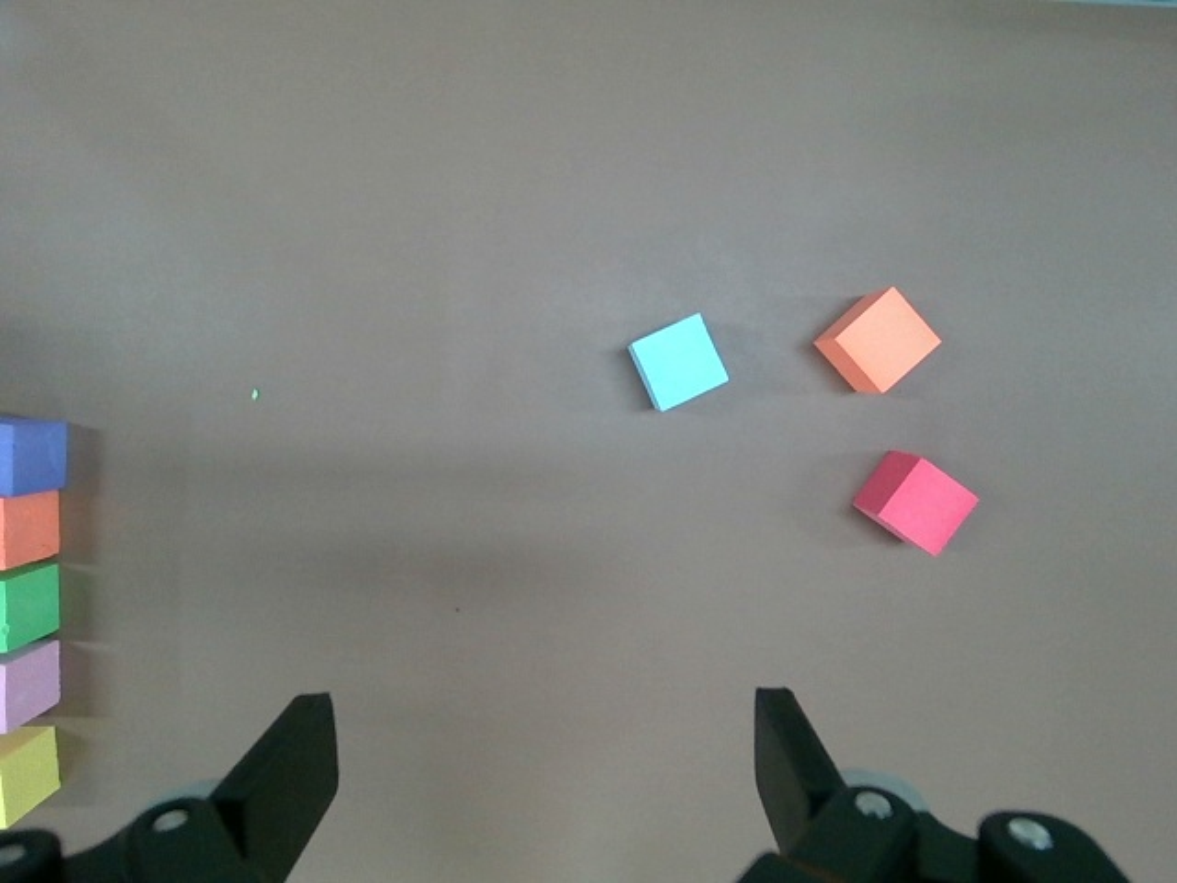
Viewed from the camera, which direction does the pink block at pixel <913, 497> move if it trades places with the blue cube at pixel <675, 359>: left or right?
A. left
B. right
A
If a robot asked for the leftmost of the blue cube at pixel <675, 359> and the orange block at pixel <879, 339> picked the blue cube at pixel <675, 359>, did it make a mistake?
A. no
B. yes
A
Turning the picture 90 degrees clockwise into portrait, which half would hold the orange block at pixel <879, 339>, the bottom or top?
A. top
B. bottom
B
